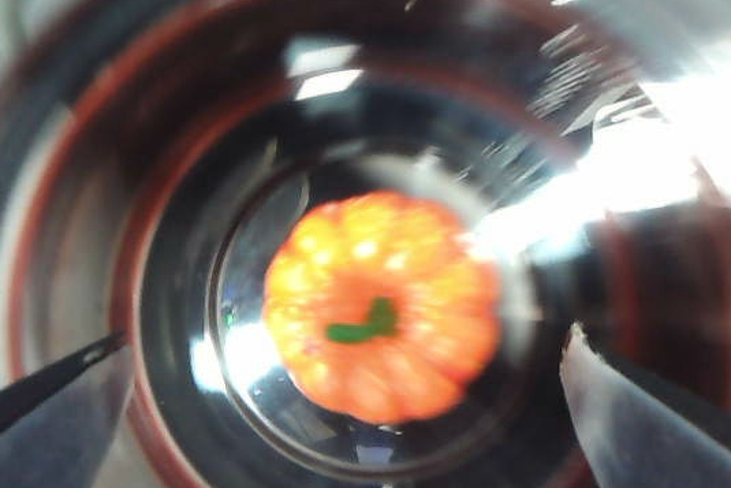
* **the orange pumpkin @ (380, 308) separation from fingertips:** 5.4 centimetres
